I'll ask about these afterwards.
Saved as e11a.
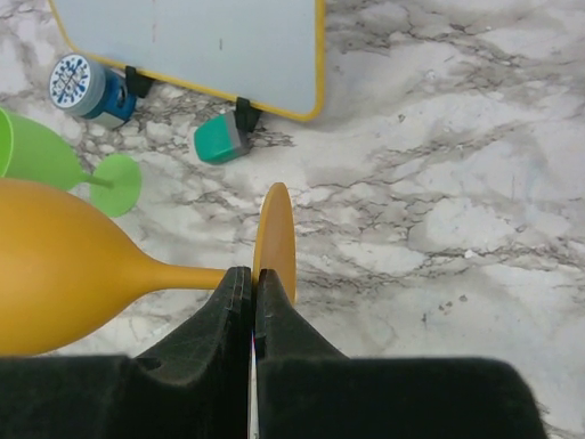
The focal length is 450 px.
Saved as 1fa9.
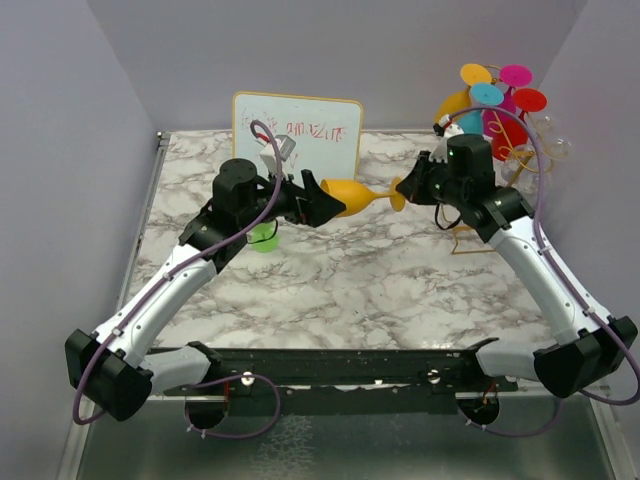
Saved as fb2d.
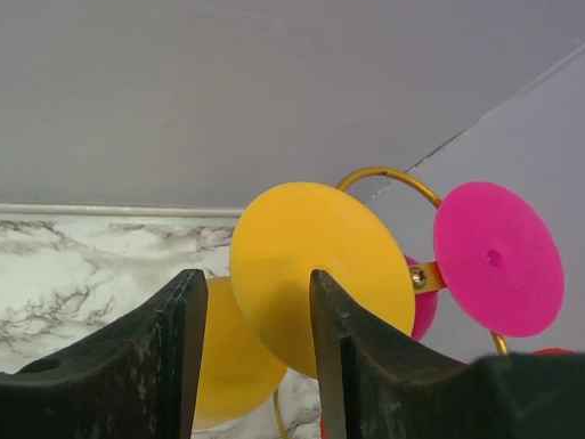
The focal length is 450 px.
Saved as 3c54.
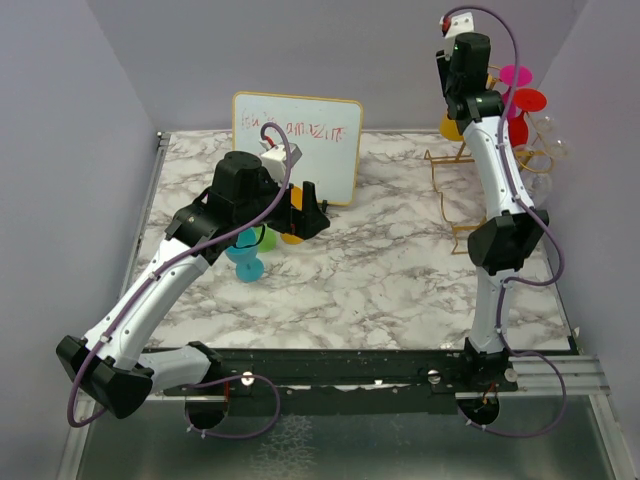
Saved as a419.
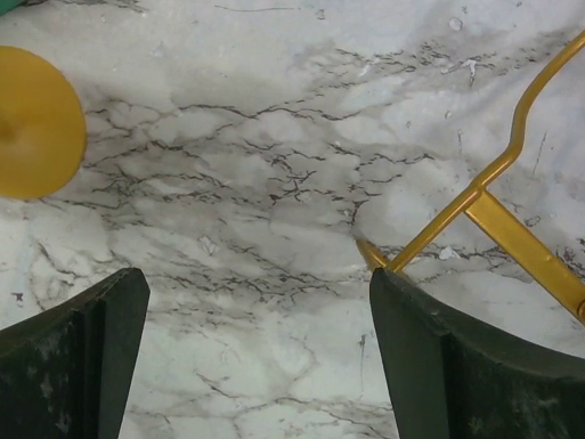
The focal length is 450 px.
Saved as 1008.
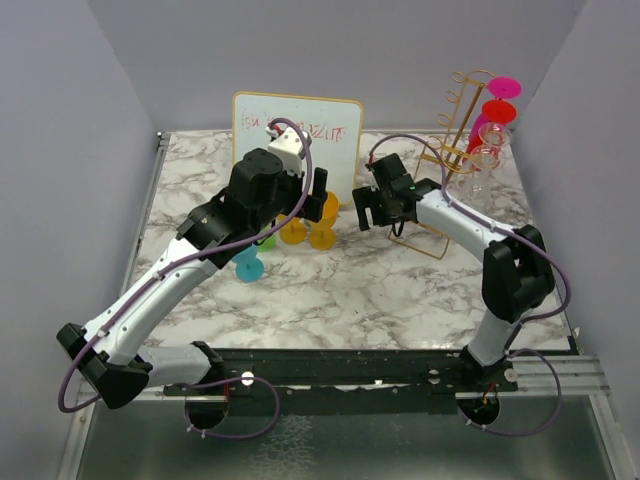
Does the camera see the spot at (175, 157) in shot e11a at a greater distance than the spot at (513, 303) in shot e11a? yes
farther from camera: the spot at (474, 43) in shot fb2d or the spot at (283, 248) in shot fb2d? the spot at (474, 43) in shot fb2d
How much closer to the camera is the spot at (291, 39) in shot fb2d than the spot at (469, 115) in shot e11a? 94 mm
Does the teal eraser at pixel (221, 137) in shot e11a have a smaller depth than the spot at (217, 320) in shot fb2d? no
